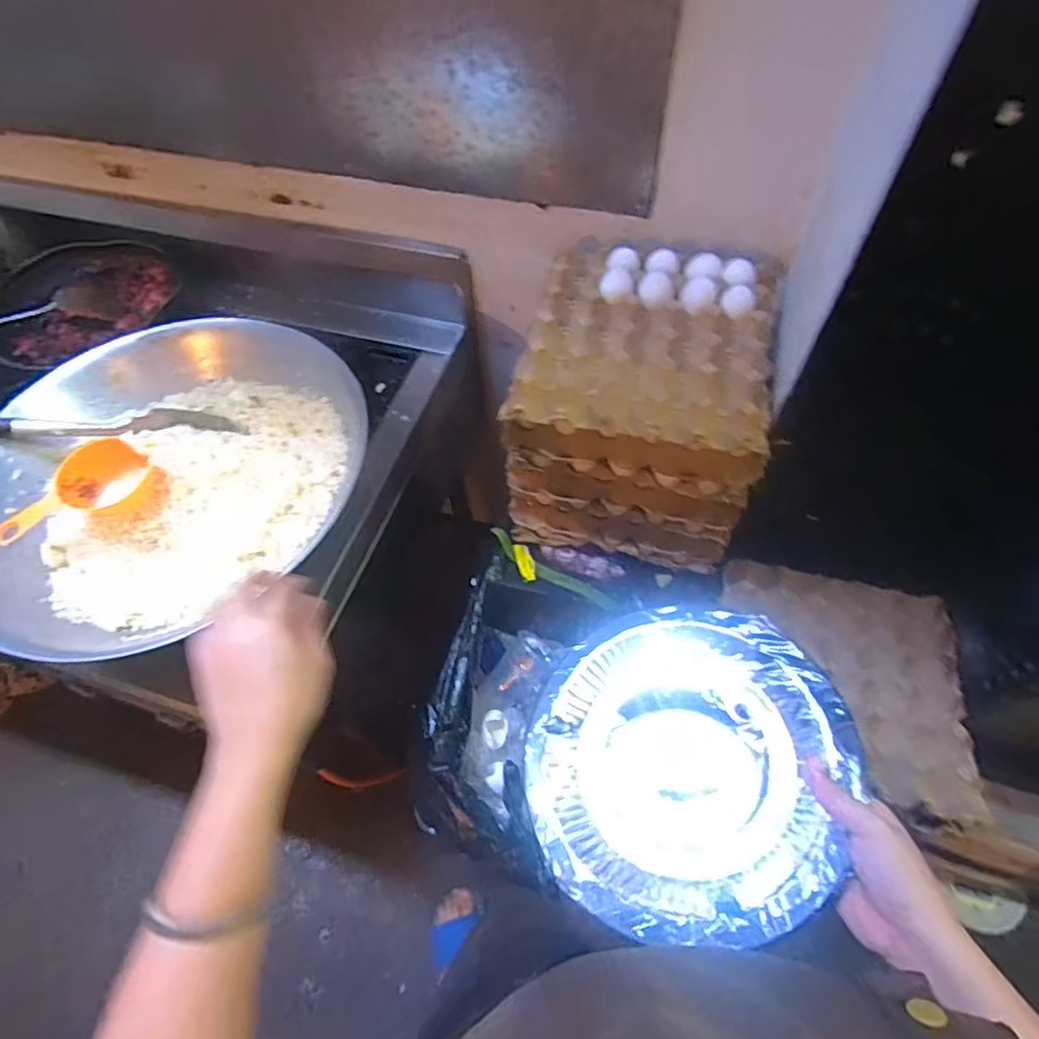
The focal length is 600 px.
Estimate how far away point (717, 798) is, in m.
0.462
